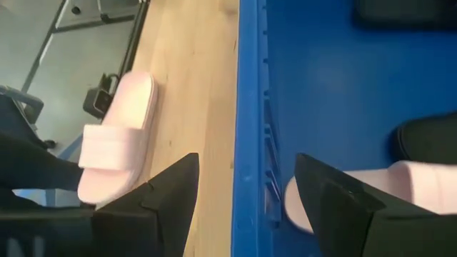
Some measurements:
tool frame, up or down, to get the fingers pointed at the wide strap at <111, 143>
down

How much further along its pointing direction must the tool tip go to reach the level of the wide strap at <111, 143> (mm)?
251 millimeters

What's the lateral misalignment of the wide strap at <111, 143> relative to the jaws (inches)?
left: 8.0 inches

